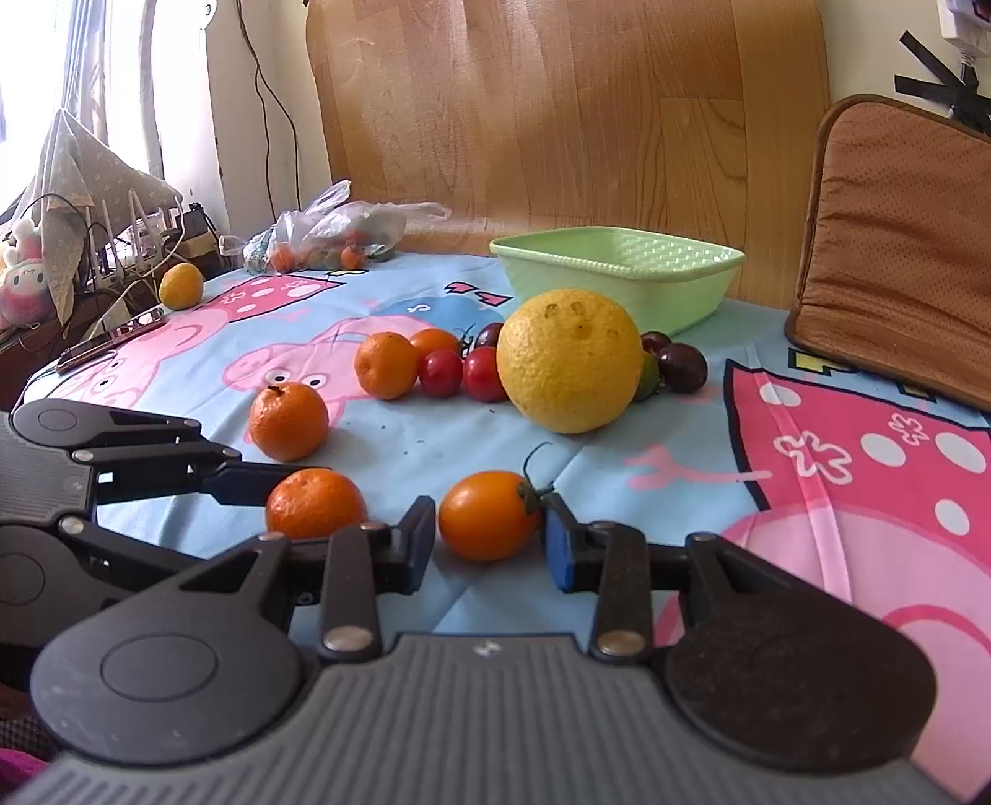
> Would shoving the small orange fruit @ (314, 501) leftward bring it closer to the middle of the picture?
no
> Which direction, right or left in the image, do you nudge the yellow fruit @ (569, 356) to move it farther from the small orange fruit @ (314, 501)?
right
